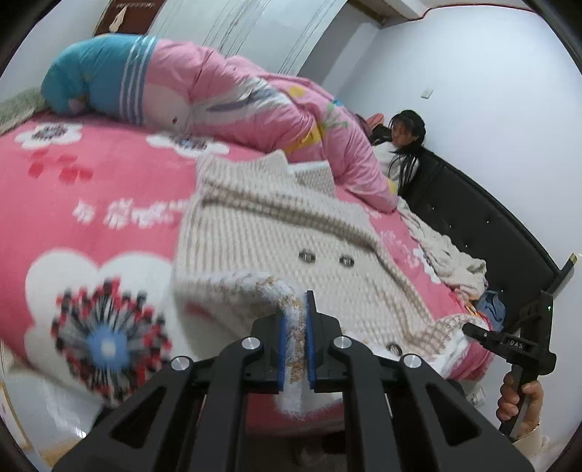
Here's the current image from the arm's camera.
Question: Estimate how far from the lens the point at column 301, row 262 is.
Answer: About 324 millimetres.

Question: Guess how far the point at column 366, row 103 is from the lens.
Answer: About 1925 millimetres.

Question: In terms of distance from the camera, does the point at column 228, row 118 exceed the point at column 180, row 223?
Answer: Yes.

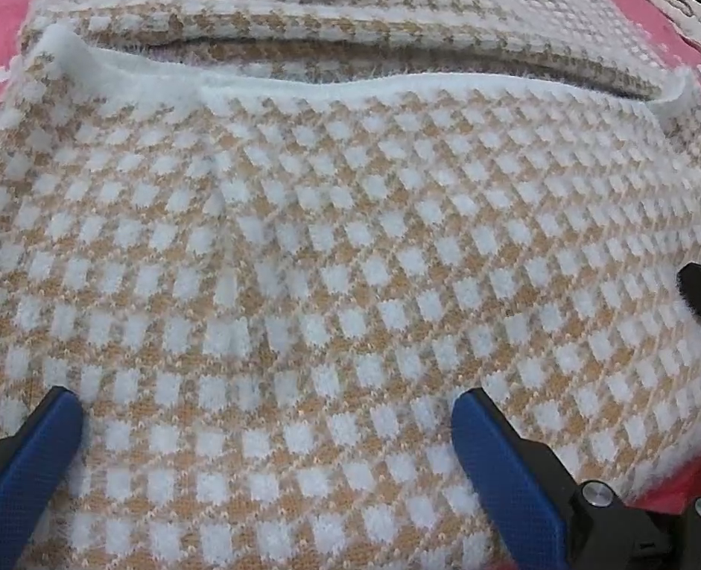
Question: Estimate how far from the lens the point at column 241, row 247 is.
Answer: About 120 millimetres.

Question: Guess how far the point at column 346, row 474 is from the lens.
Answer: About 98 millimetres.

